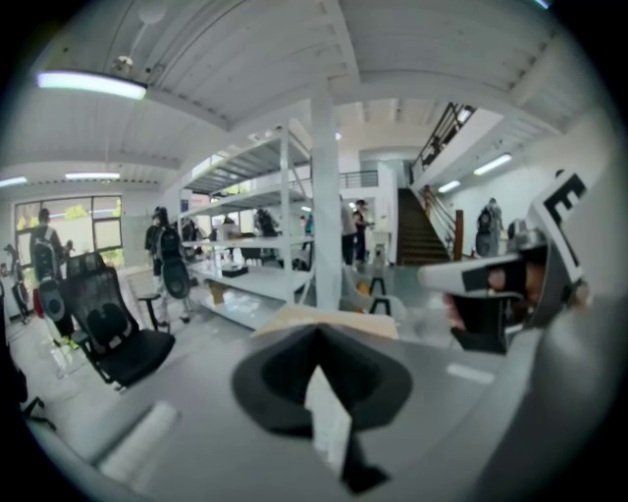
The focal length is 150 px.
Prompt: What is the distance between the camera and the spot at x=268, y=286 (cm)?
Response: About 128.0 cm.

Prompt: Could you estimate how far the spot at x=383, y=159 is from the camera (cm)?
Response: About 664.3 cm.

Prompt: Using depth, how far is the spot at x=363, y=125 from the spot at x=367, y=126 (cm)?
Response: About 19.4 cm.

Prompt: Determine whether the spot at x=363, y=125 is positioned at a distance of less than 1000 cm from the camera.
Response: Yes.

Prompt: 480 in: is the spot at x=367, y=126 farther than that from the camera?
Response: No.

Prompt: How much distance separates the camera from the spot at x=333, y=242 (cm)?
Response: About 139.9 cm.

